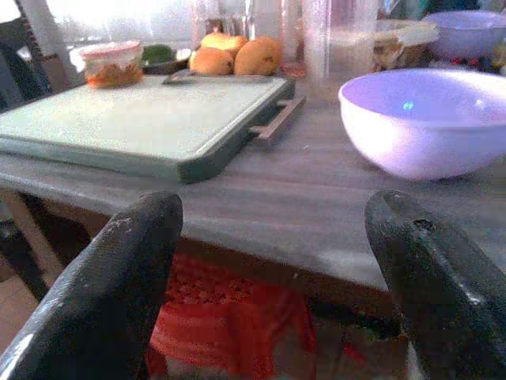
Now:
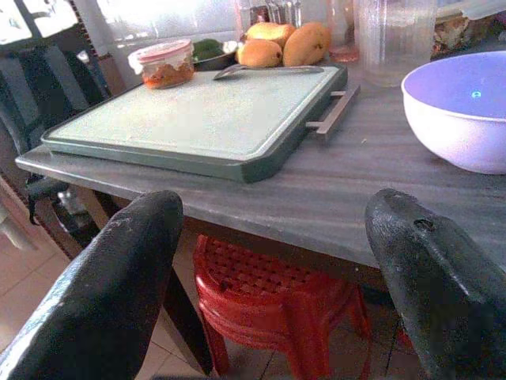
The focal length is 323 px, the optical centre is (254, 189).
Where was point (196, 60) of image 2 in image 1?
[146, 64]
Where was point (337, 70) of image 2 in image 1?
[285, 81]
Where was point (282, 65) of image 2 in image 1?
[233, 73]
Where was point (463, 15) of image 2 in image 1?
[399, 41]
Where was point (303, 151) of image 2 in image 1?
[245, 155]
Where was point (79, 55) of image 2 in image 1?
[20, 52]
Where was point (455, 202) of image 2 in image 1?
hidden
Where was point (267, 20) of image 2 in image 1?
[222, 31]
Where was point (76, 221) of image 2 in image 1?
[3, 230]
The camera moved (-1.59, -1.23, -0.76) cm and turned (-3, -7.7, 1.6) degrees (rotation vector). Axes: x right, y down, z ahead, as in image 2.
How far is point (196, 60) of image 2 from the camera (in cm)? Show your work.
Same point in image 1: (146, 64)
Lens distortion: small
Corrected for the turn = (146, 64) rotated by (3, 7.7, -1.6) degrees = (187, 51)
Parallax in x = 187 - 196 = -9 px, too small to triangulate
Depth by eye ≈ 63.4 cm
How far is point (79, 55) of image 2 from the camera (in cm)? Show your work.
Same point in image 1: (20, 52)
Lens distortion: small
Corrected for the turn = (20, 52) rotated by (3, 7.7, -1.6) degrees = (73, 50)
Parallax in x = 73 - 79 = -6 px, too small to triangulate
Depth by eye ≈ 102.3 cm
